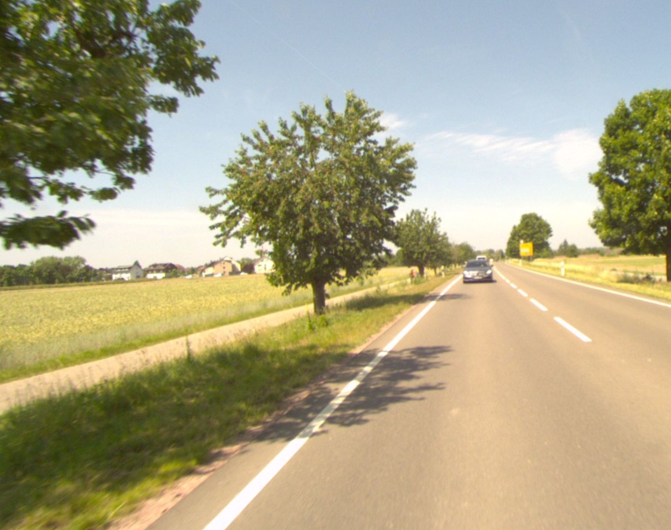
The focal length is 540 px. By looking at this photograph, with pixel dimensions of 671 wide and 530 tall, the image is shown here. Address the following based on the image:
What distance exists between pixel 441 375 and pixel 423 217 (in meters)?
47.7

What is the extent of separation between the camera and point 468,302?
1933 cm

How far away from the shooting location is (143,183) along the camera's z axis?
674 cm

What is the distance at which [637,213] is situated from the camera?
21.9 meters

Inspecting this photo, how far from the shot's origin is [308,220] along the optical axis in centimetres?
1784

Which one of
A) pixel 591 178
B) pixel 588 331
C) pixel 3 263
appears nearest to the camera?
pixel 3 263

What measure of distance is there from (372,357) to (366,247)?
10.4 metres

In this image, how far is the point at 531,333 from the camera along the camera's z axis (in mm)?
10815

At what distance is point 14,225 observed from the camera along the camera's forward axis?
18.5ft

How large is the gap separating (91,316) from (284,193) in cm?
1227

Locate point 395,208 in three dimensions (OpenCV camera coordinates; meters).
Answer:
(2.49, -2.20, 21.07)

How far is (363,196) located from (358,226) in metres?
1.34

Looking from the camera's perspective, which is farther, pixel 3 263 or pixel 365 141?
pixel 365 141

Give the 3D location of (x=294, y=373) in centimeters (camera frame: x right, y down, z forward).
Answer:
(-52, 166, 872)

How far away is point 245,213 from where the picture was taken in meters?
20.2

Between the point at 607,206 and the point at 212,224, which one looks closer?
the point at 212,224

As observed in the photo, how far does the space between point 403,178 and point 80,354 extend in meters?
11.5

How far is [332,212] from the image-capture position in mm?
18796

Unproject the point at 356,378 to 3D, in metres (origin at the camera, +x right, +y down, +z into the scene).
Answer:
(0.37, 1.62, 7.94)

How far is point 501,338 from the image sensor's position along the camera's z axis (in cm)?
1057

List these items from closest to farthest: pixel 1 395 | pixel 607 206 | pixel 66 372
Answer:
pixel 1 395 → pixel 66 372 → pixel 607 206

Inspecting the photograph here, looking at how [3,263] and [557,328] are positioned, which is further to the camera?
[557,328]

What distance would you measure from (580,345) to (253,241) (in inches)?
487
